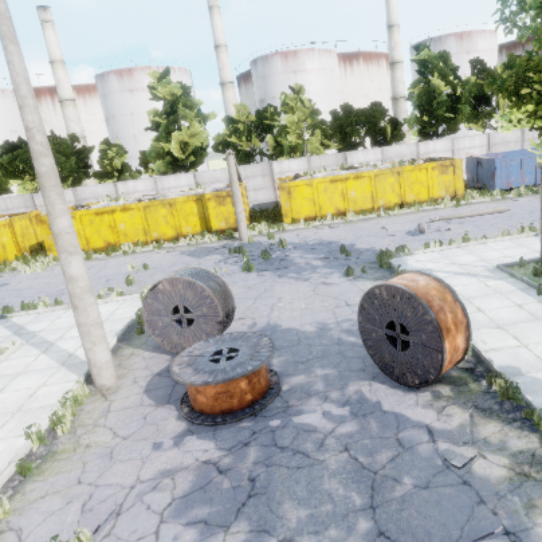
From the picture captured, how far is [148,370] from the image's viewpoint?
36.0 feet

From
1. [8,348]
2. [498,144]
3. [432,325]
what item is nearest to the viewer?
[432,325]

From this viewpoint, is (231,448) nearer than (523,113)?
Yes

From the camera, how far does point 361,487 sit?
20.1 feet

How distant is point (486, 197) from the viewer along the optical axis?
83.5 feet

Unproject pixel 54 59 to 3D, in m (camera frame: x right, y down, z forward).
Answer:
(-27.32, -27.36, 58.26)

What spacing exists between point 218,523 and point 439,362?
4.23 meters

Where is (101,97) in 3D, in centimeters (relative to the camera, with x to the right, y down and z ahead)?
(-2306, -2434, 6233)

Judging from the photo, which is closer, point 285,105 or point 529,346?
point 529,346

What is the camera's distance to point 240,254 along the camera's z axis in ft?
69.1

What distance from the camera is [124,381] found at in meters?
10.7

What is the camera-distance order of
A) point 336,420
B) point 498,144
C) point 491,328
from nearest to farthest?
1. point 336,420
2. point 491,328
3. point 498,144

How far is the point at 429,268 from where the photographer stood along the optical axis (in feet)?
47.4

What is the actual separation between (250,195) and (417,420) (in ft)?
91.4

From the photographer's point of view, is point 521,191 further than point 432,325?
Yes

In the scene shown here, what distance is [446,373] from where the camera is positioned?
8316mm

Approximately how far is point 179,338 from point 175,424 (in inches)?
118

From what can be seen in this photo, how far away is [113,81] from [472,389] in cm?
6358

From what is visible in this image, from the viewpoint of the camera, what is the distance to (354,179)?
25875 millimetres

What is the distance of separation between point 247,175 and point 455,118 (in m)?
17.7

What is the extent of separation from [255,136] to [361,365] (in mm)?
32817

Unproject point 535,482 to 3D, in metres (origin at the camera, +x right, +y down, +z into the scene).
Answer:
(3.60, 2.86, 5.52)

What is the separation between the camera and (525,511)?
5.16 metres
